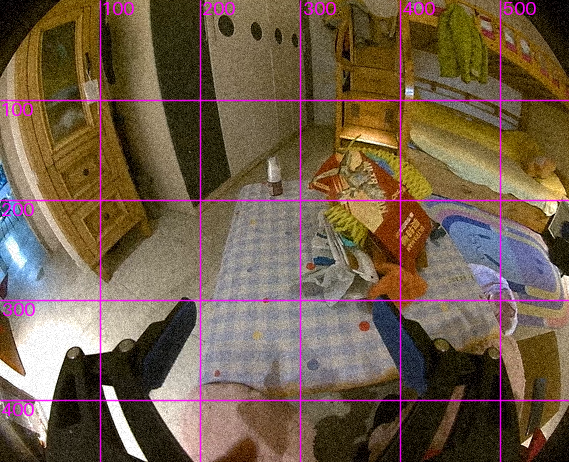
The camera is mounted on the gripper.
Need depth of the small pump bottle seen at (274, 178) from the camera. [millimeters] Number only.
474
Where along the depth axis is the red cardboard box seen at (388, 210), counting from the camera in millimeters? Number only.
246
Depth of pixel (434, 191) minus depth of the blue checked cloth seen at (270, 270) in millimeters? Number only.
868
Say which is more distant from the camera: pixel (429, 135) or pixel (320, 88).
pixel (320, 88)
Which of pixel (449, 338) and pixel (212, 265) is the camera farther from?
pixel (212, 265)
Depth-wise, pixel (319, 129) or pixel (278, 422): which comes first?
pixel (278, 422)
